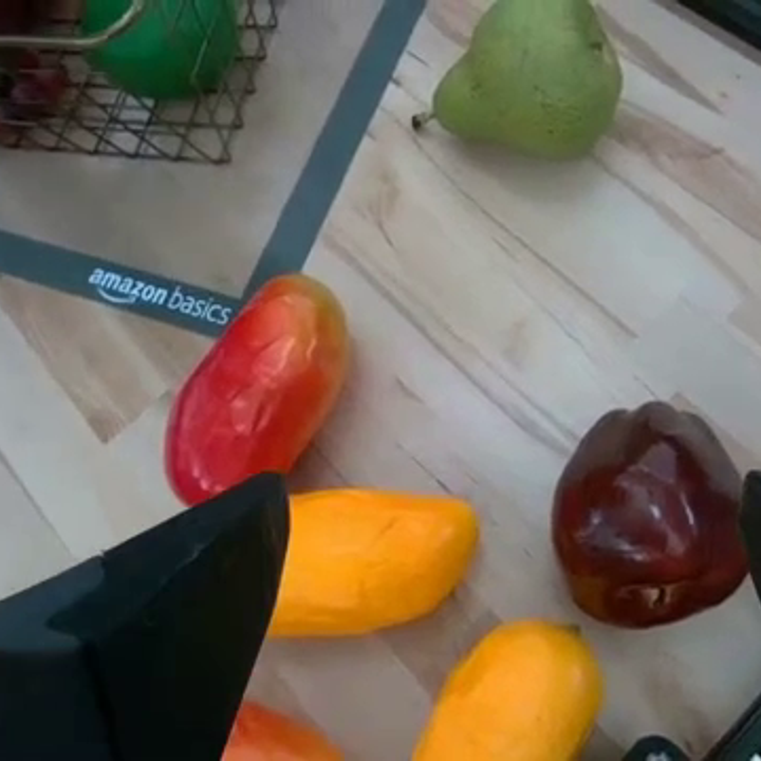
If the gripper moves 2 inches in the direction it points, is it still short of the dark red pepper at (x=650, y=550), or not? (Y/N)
Y
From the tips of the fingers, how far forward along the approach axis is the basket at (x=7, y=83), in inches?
About 13.3 inches
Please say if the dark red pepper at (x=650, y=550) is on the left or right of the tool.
Right
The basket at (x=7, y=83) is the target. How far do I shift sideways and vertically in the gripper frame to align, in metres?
Left 0.271 metres, up 0.080 metres
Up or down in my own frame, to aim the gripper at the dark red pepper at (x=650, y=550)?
Down
